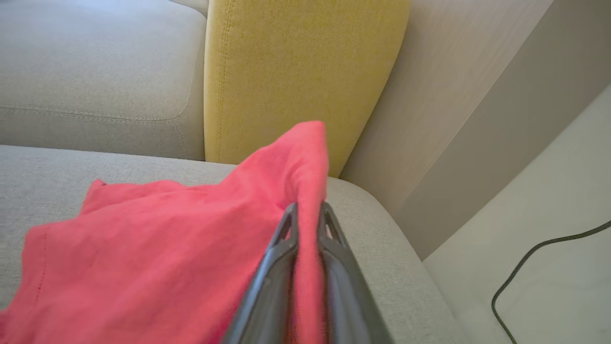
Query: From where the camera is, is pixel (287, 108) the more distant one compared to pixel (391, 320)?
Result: yes
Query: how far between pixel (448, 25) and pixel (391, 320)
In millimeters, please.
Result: around 404 mm
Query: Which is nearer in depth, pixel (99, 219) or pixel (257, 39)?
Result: pixel (99, 219)
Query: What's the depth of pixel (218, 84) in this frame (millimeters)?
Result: around 369 mm
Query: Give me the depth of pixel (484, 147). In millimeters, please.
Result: around 345 mm
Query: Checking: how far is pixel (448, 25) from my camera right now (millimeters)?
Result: around 334 mm
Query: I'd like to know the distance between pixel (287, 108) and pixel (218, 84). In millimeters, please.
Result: around 114 mm
